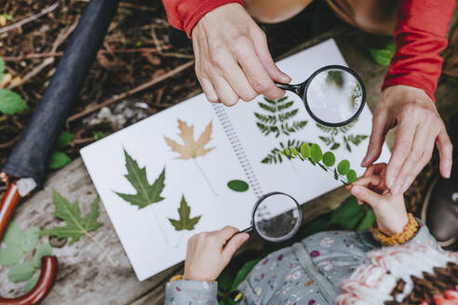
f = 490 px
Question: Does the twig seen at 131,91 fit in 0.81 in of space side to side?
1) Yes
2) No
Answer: 1

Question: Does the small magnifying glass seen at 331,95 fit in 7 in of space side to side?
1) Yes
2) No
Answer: 1

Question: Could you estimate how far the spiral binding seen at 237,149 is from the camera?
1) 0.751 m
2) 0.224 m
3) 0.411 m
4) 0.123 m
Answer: 1

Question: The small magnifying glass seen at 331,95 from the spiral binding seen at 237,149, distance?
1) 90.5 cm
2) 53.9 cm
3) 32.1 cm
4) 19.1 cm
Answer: 4

